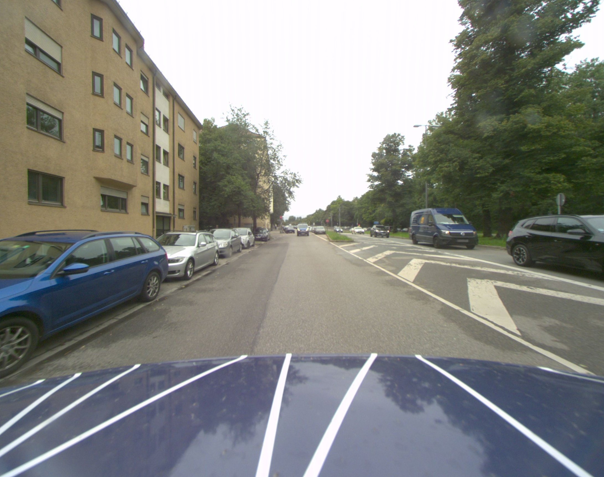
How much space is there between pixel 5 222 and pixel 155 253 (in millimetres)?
6870

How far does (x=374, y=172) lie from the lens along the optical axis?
42.5m

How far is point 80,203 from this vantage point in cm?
1100

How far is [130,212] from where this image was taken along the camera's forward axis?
48.6 feet

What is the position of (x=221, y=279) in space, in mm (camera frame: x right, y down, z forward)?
(-2663, 1328, 8257)

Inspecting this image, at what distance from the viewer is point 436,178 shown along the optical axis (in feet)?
63.4

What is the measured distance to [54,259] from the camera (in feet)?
13.5

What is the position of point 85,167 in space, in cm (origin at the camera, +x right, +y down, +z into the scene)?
(-1019, -332, 1119)

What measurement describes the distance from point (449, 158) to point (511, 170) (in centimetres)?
369

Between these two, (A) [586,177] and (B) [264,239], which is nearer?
(A) [586,177]

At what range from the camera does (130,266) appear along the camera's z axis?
15.1ft

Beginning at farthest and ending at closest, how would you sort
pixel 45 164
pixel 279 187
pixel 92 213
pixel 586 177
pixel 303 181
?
pixel 303 181 > pixel 279 187 > pixel 586 177 > pixel 92 213 > pixel 45 164

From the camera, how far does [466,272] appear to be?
28.1ft

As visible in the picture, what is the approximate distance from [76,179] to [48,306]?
11029 millimetres

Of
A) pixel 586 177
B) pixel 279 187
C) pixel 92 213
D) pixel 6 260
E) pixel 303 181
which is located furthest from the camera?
pixel 303 181

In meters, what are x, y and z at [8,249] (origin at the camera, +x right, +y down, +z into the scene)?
(-4.43, 0.16, 3.59)

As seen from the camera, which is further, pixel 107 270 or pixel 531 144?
pixel 531 144

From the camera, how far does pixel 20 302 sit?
2.76m

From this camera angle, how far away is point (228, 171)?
25409mm

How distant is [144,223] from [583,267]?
2009 centimetres

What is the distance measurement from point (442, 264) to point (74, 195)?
51.9 ft

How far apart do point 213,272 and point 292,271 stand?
2.97m

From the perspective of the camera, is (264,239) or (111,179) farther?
(264,239)
